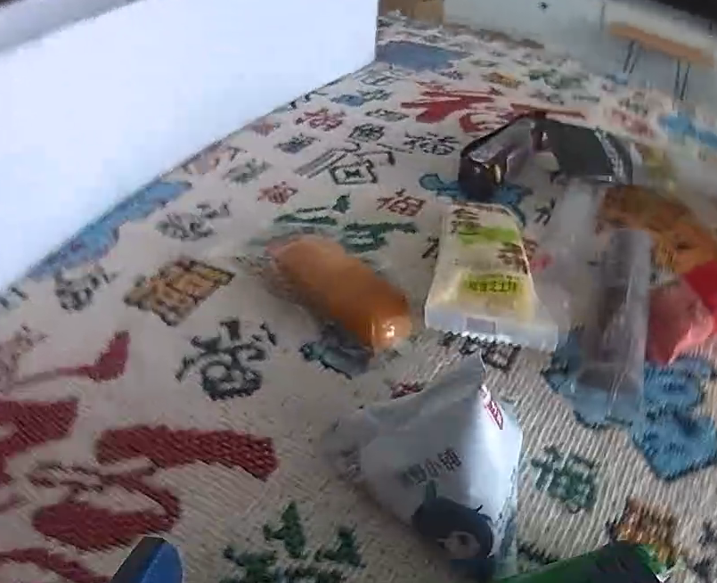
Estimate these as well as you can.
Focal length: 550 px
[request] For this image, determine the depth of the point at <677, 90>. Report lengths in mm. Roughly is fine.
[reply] 2189
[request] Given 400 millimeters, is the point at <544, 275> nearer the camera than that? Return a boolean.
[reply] true
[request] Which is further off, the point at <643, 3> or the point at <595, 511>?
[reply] point at <643, 3>
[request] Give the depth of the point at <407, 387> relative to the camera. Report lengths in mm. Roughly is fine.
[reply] 166
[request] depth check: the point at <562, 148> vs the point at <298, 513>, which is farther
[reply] point at <562, 148>
